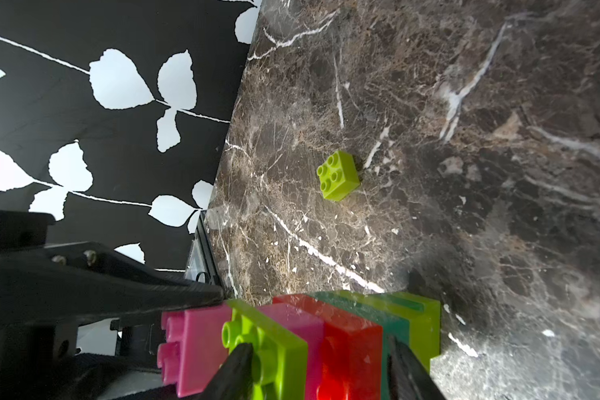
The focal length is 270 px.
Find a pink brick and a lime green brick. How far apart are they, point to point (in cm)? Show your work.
Pink brick: at (192, 354), depth ≈ 11.5 cm
Lime green brick: at (336, 172), depth ≈ 23.7 cm
Offset in the image plane ≈ 10.9 cm
Depth offset = 23.7 − 11.5 = 12.2 cm
Total distance = √(offset in the image plane² + depth offset²) = √(10.9² + 12.2²) = 16.4 cm
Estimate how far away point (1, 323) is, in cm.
9.1
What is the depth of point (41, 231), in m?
0.137
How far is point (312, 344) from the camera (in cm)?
11.3
